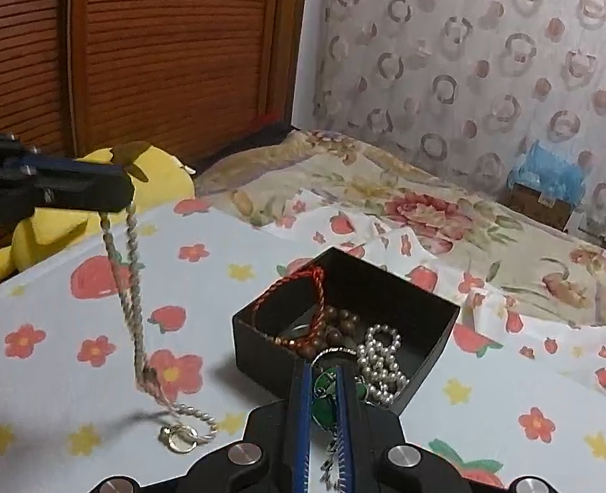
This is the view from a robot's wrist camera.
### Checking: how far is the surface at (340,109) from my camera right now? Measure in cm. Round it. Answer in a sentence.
From the lens, the surface at (340,109) is about 231 cm away.

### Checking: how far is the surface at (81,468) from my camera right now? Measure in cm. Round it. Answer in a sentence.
From the lens, the surface at (81,468) is about 22 cm away.

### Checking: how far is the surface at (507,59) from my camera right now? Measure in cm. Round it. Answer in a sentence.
From the lens, the surface at (507,59) is about 167 cm away.

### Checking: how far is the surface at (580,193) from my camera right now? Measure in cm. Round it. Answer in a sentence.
From the lens, the surface at (580,193) is about 160 cm away.

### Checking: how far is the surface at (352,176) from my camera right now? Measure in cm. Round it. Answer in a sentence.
From the lens, the surface at (352,176) is about 134 cm away.

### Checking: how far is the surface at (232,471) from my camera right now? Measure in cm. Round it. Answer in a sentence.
From the lens, the surface at (232,471) is about 7 cm away.

